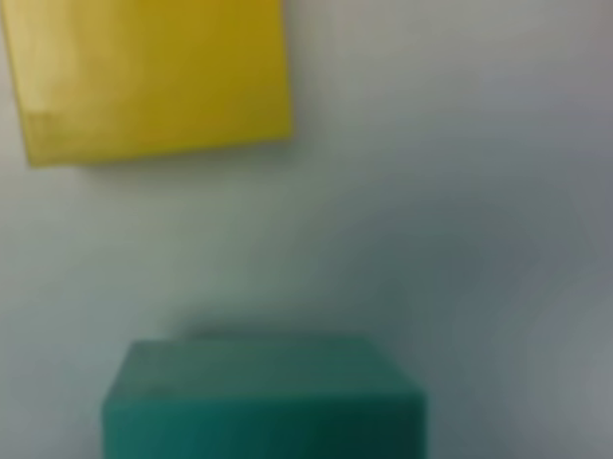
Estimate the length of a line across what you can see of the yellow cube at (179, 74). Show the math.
Physical size: about 3.9 cm
Endpoints: (14, 84), (286, 68)
Apparent size = sqrt((286 - 14)^2 + (84 - 68)^2) = 272 px
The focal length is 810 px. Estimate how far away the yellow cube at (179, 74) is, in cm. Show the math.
Distance from the camera = focal length * physical size / apparent size = 810 * 3.9 / 272 = 11.6 cm
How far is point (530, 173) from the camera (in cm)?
14.9
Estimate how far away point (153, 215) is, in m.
0.145
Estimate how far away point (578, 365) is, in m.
0.159
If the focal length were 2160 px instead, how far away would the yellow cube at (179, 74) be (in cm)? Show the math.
Distance from the camera = focal length * physical size / apparent size = 2160 * 3.9 / 272 = 31.0 cm
